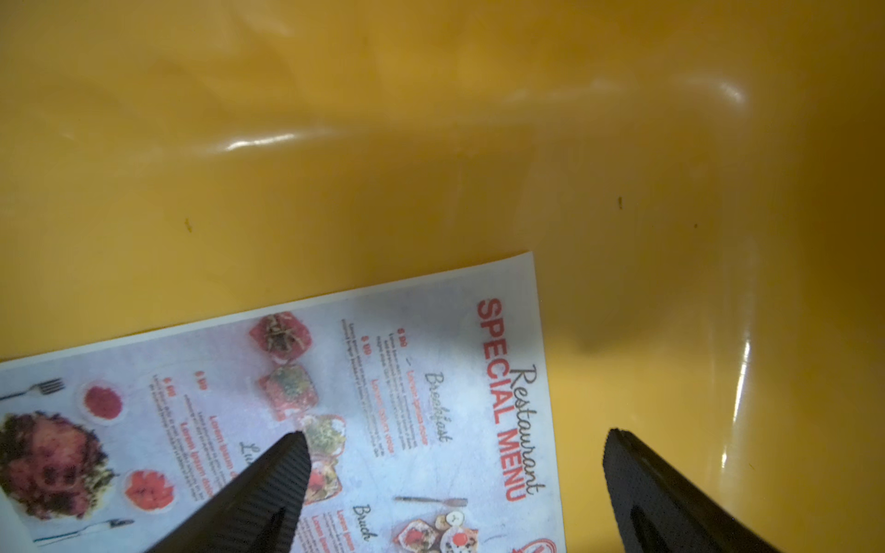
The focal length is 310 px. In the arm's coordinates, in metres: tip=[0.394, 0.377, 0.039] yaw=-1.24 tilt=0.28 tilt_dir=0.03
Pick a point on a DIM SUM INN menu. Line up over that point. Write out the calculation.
DIM SUM INN menu: at (404, 371)
Spot straight below the gripper: (445, 401)
Error right in the picture: about -0.016 m
Error up in the picture: about 0.012 m
Picture right, in the arm's axes = (cos(yaw), sin(yaw)) = (cos(-1.24), sin(-1.24)) = (0.325, -0.946)
Picture up, in the arm's axes = (-sin(yaw), cos(yaw)) = (0.946, 0.325)
Move = error right * picture right + error up * picture up = -0.016 * (0.325, -0.946) + 0.012 * (0.946, 0.325) = (0.006, 0.019) m
New position = tip + move = (0.394, 0.377) + (0.006, 0.019) = (0.400, 0.396) m
Length of the move = sqrt(0.006^2 + 0.019^2) = 0.01992 m
Lined up already (within 0.02 m)? 0.01992 < 0.02, so yes
